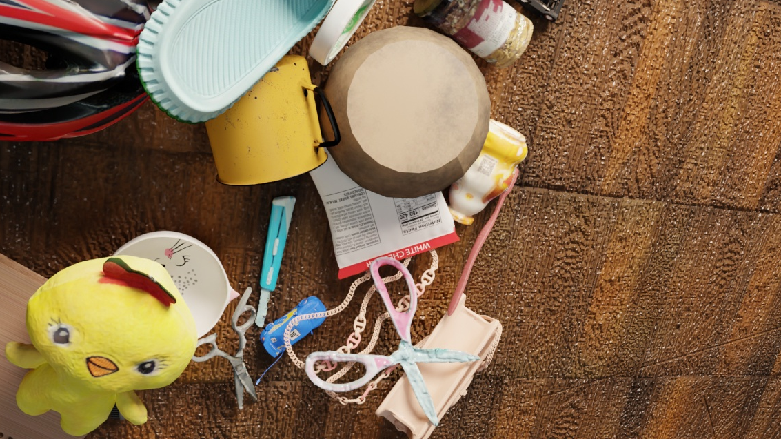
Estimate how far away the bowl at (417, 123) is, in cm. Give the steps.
Edges: (407, 26), (407, 198)
True size ≈ 15.7 cm
Size in pixels = 198 - 26 = 172 px
Focal length ≈ 630 px
Distance from the camera = focal length * true size / size in pixels = 630 * 15.7 / 172 = 57.5 cm
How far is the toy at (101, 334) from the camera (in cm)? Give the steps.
Edges: (5, 345), (195, 345)
True size ≈ 15.9 cm
Size in pixels = 195 - 5 = 190 px
Distance from the camera = focal length * true size / size in pixels = 630 * 15.9 / 190 = 52.7 cm
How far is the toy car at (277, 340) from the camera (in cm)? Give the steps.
Edges: (256, 383), (325, 317)
True size ≈ 9.8 cm
Size in pixels = sqrt((325 - 256)^2 + (383 - 317)^2) = 95 px
Distance from the camera = focal length * true size / size in pixels = 630 * 9.8 / 95 = 65.0 cm
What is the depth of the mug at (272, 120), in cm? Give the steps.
Edges: (213, 160), (327, 99)
True size ≈ 11.1 cm
Size in pixels = sqrt((327 - 213)^2 + (160 - 99)^2) = 129 px
Distance from the camera = focal length * true size / size in pixels = 630 * 11.1 / 129 = 54.2 cm
